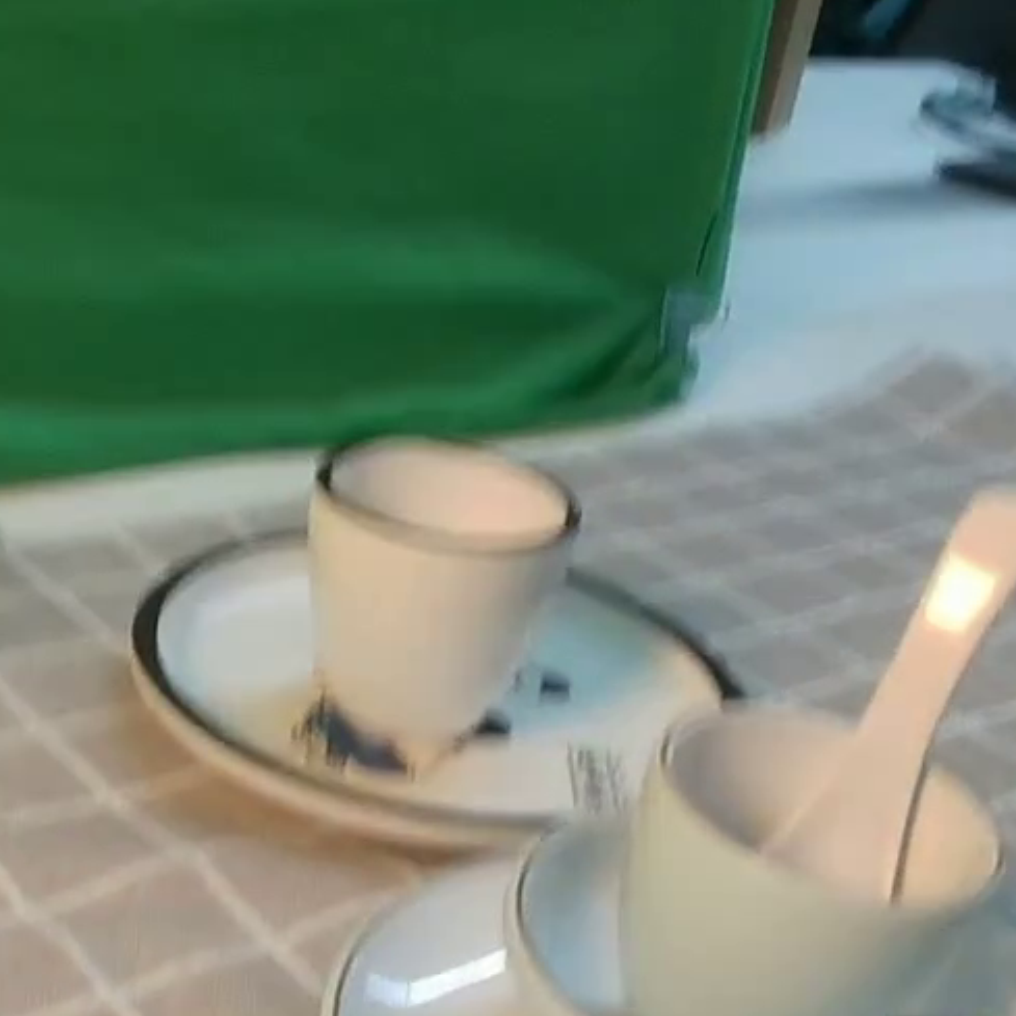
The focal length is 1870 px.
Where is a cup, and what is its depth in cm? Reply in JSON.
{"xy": [778, 963], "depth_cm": 37.3}
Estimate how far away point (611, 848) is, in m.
0.45
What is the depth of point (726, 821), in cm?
40.5
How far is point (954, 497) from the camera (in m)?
0.83
